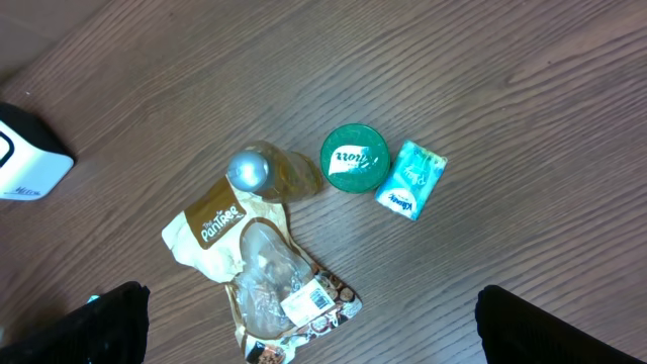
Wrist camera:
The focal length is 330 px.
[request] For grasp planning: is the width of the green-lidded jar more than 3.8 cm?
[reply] Yep.
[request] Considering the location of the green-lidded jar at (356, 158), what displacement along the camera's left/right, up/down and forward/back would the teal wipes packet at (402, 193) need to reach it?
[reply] Left: 5.6 cm / up: 3.4 cm / back: 5.3 cm.
